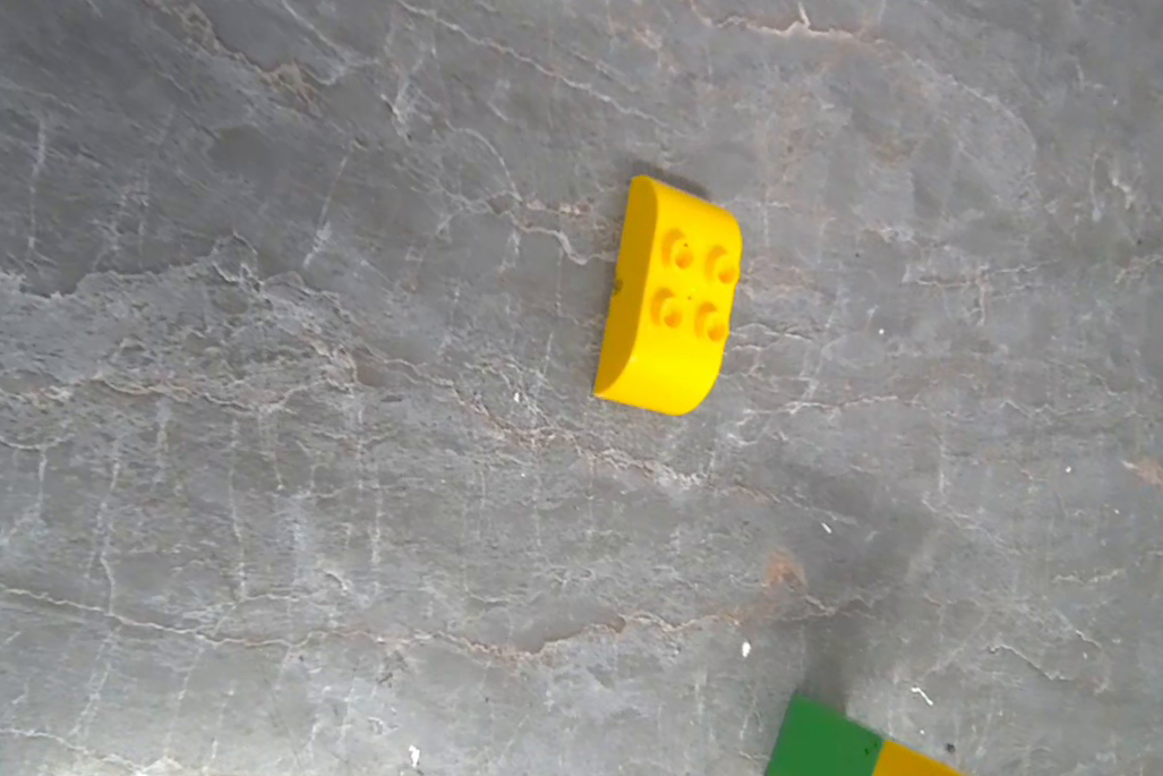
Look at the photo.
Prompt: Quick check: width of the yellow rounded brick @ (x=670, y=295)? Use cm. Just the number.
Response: 3.7

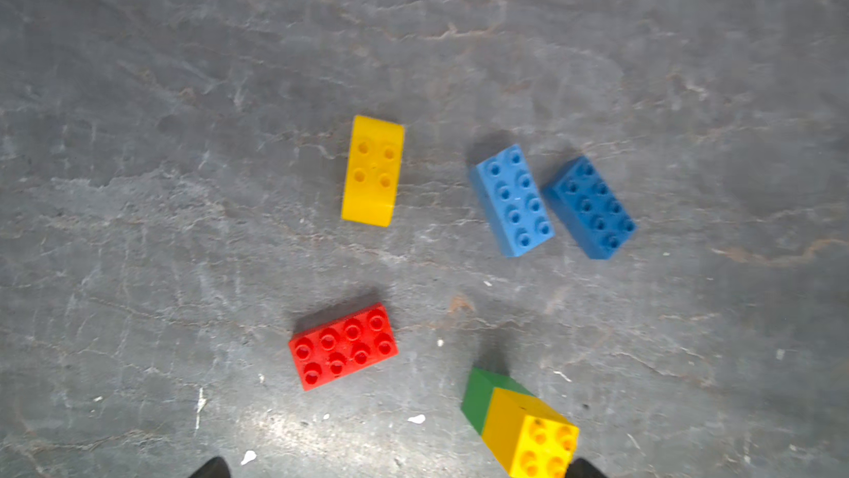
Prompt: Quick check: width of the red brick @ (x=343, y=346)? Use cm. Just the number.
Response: 3.3

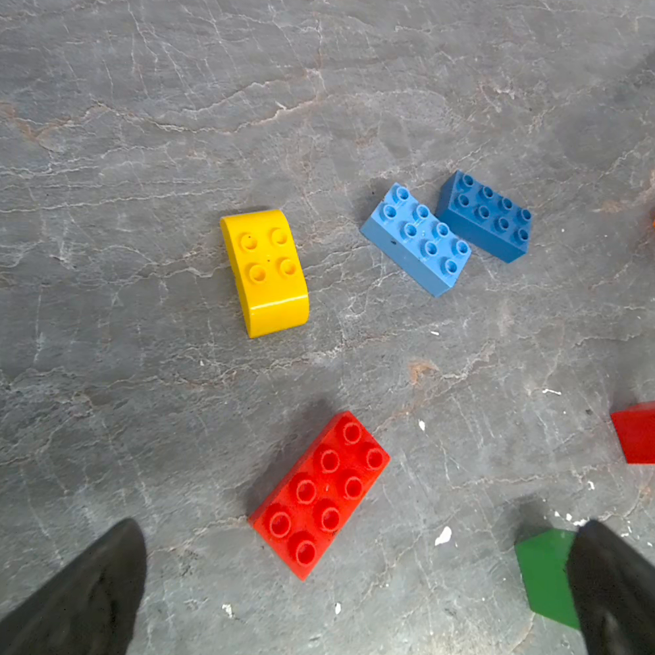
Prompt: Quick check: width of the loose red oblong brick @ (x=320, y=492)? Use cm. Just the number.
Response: 3.4

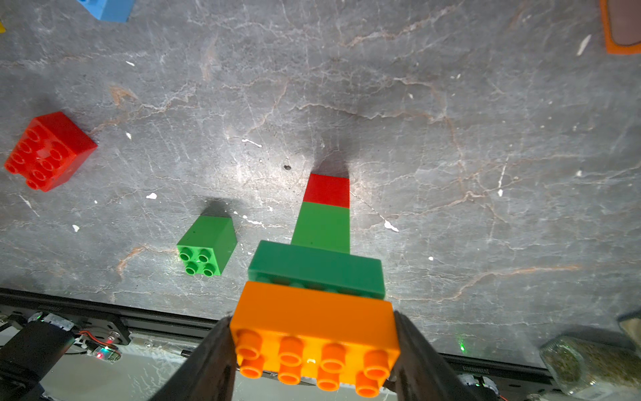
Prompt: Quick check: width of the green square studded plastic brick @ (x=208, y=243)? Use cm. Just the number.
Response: 4.8

